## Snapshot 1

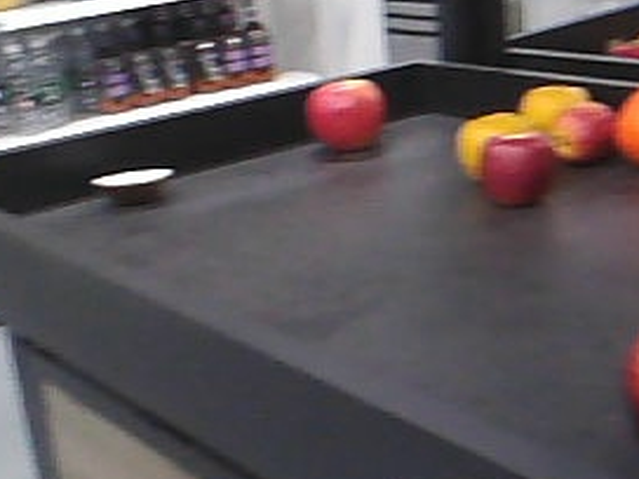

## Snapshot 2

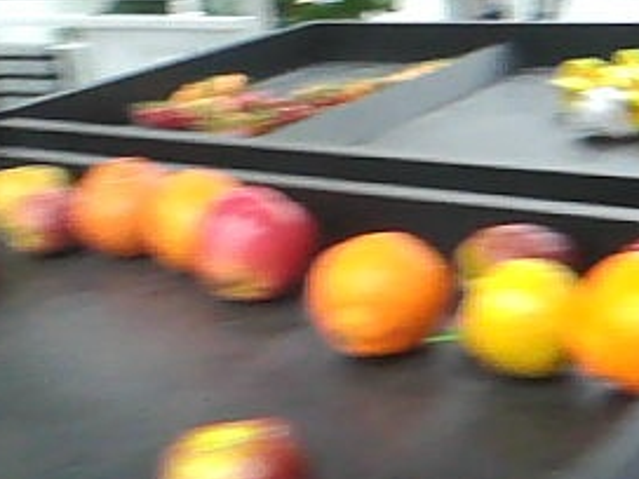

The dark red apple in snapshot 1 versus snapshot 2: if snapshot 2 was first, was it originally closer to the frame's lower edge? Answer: yes
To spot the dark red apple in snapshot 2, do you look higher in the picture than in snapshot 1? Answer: no
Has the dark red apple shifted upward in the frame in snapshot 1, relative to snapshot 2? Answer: yes
